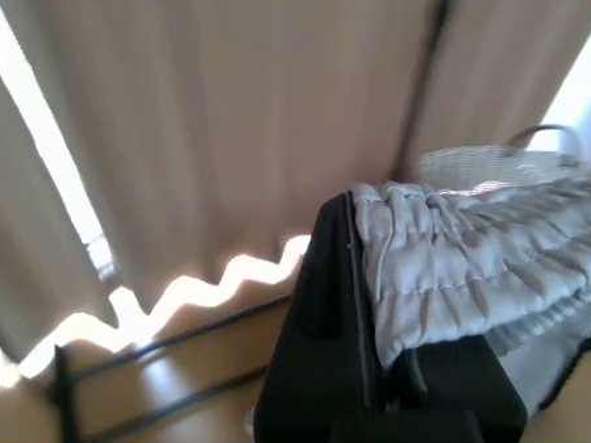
What depth would a depth sensor at the camera report for the spot at 308,208 (cm)? Roughly is fine. Answer in a sentence. Answer: The spot at 308,208 sits about 116 cm away.
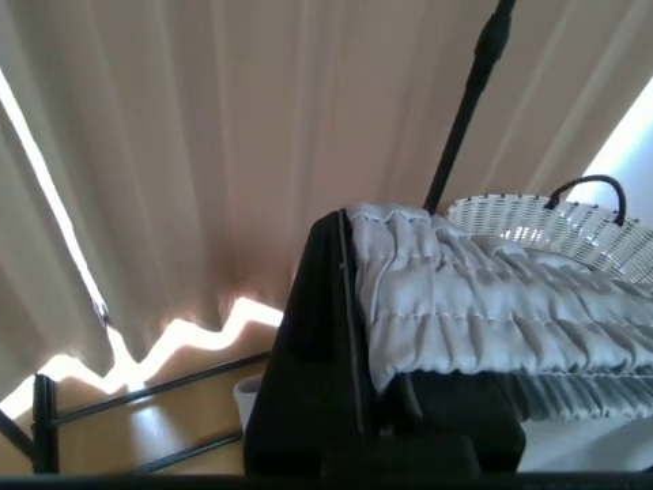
What depth would a depth sensor at the camera report for the spot at 139,134 (cm)? Roughly is fine. Answer in a sentence. Answer: The spot at 139,134 sits about 69 cm away.
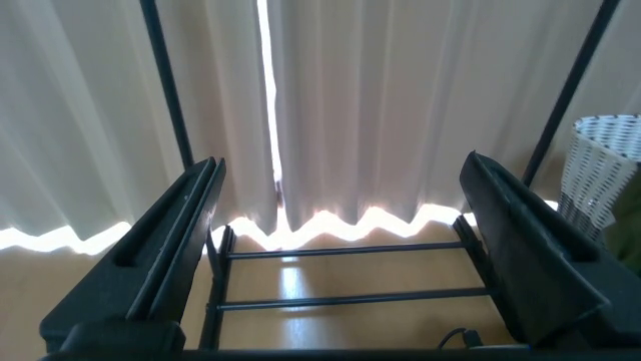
What depth would a depth sensor at the camera report for the spot at 460,153 (cm)? Roughly is fine. Answer in a sentence. Answer: The spot at 460,153 sits about 96 cm away.
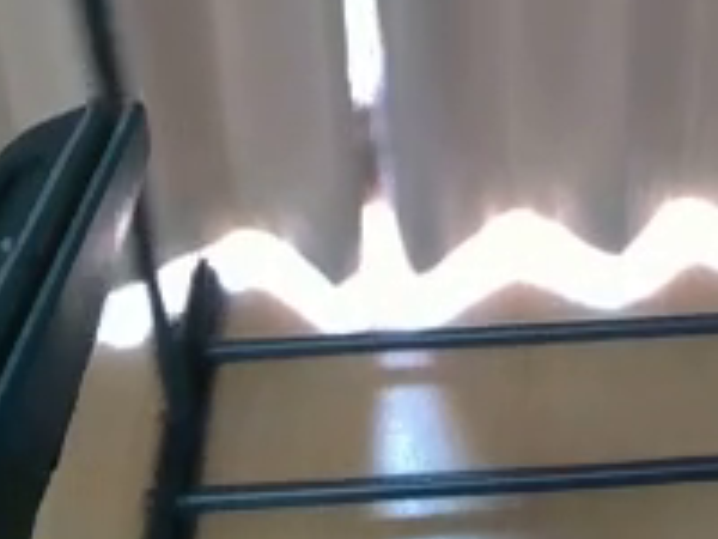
What depth would a depth sensor at the camera report for the spot at 91,19 (cm)? Roughly is fine. Answer in a sentence. Answer: The spot at 91,19 sits about 76 cm away.
